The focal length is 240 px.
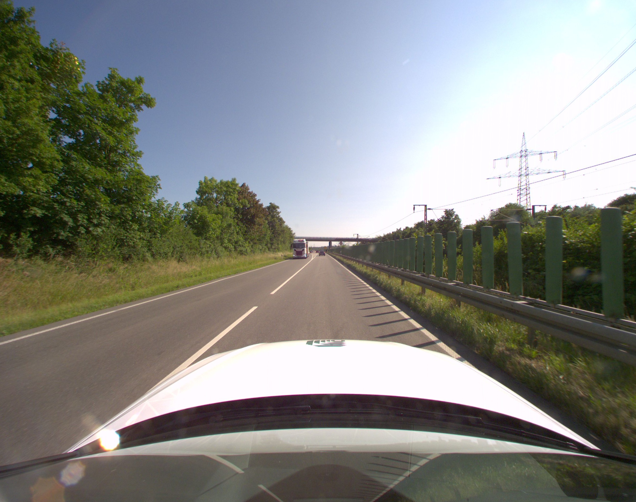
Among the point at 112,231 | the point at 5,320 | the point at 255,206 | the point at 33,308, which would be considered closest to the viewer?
the point at 5,320

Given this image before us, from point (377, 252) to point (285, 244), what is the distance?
58.2 meters

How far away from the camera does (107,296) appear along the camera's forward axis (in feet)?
26.9

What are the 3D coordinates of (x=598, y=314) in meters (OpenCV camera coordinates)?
(3.18, 0.73, 2.74)

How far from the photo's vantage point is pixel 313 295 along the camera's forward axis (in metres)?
8.04

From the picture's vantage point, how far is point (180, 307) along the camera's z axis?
21.6 ft

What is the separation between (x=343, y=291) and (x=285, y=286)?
8.82 ft

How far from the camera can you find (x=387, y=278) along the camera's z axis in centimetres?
1116

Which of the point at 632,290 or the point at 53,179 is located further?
the point at 53,179

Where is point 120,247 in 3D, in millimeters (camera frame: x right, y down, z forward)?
(-10662, -119, 12583)

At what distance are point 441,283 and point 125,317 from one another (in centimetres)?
755

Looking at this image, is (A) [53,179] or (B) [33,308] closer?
(B) [33,308]

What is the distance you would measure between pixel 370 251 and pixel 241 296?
10.1 m

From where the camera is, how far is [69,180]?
398 inches

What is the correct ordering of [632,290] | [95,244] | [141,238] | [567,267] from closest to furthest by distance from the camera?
[632,290] → [567,267] → [95,244] → [141,238]

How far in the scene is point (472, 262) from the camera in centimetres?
527

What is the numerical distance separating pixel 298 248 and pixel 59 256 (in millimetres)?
34445

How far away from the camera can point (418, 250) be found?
801 centimetres

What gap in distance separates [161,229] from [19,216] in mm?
6915

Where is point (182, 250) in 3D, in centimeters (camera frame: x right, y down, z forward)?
(-1023, 5, 1741)

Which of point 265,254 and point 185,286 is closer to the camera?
point 185,286

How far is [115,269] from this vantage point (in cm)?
1108

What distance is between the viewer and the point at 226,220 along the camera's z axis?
2461cm
